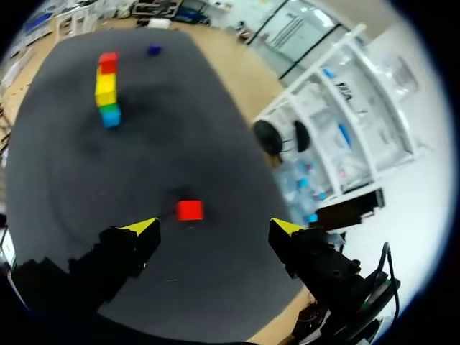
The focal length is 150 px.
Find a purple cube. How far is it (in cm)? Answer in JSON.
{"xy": [154, 48], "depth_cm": 33.9}
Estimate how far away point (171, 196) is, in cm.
24.5
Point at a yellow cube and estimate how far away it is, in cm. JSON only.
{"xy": [106, 82], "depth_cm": 16.2}
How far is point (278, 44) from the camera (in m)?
2.51
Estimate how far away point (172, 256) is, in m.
0.21
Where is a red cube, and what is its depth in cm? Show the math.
Position in the image: (189, 208)
Edge pixels: (190, 200), (190, 220)
Size in pixels = 220 - 200 = 20 px
Physical size ≈ 3.0 cm
Depth = focal length * physical size / size in pixels = 150 * 3.0 / 20 = 22.5 cm
